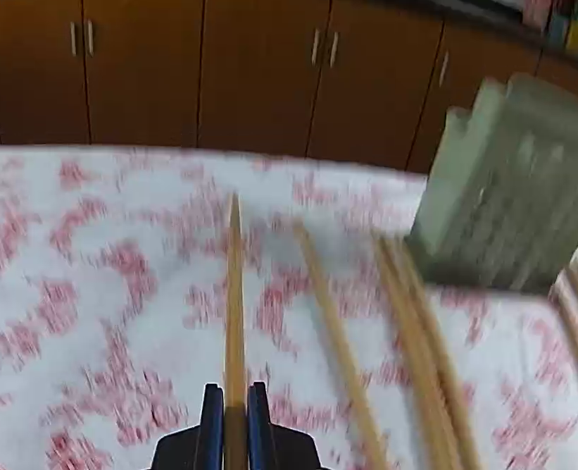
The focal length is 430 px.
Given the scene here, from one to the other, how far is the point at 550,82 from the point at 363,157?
2.619ft

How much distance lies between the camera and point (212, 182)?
33.3 cm

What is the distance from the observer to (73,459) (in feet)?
0.493

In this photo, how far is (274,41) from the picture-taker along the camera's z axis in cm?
123.7

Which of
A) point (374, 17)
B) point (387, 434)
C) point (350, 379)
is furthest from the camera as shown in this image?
point (374, 17)

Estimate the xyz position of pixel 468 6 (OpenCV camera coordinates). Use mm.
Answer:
(771, -968, 1535)

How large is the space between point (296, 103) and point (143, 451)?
1.319 meters

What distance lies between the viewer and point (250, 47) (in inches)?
48.91

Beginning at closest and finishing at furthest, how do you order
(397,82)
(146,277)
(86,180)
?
(146,277) < (86,180) < (397,82)

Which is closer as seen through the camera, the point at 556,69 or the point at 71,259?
the point at 71,259

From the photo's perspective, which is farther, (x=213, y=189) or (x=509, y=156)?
(x=213, y=189)

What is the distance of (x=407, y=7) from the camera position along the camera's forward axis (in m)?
1.187

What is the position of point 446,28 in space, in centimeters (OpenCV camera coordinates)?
(52.0, -67.2, 122.8)

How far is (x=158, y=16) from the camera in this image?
114.7 cm

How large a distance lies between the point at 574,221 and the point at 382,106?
1.214 m

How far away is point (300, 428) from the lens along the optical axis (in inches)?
7.36

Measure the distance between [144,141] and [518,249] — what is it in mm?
1341

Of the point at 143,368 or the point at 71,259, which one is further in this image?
the point at 71,259

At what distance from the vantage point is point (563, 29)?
5.031 ft

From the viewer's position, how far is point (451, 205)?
9.99 inches

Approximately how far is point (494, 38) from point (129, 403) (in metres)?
1.515

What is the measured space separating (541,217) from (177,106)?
127.0cm

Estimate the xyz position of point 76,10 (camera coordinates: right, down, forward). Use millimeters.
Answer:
(-616, -713, 1088)
